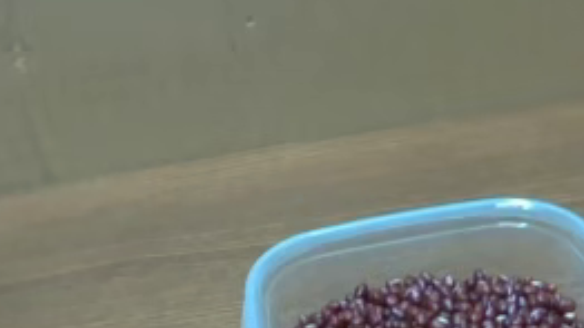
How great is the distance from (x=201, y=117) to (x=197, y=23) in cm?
8.1

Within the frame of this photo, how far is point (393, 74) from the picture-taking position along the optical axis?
0.619 meters

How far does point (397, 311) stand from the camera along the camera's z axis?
0.331 m

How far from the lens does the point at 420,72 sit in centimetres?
62.0

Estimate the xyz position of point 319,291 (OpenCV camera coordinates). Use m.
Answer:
(0.014, 0.062, 0.354)

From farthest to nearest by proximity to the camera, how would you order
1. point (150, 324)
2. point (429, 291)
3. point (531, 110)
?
point (531, 110)
point (150, 324)
point (429, 291)

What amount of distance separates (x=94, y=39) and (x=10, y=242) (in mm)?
173

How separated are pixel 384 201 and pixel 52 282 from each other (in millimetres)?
236

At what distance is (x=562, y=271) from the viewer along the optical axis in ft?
1.106

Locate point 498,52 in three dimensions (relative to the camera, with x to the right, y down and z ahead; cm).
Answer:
(17.5, -9.5, 61.9)

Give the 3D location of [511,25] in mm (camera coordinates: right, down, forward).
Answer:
(184, -116, 610)

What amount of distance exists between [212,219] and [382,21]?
0.712 feet

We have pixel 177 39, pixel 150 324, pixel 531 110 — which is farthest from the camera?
pixel 531 110

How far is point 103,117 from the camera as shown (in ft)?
2.010

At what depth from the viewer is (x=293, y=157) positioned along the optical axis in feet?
2.001

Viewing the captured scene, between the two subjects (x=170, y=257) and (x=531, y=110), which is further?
(x=531, y=110)

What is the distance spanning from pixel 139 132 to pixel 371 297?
0.334m

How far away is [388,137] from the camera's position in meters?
0.621

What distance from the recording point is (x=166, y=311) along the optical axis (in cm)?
43.8

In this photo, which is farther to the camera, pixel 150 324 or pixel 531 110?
pixel 531 110

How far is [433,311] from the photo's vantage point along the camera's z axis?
12.90 inches

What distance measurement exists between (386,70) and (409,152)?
0.254 ft

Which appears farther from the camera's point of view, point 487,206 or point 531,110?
point 531,110
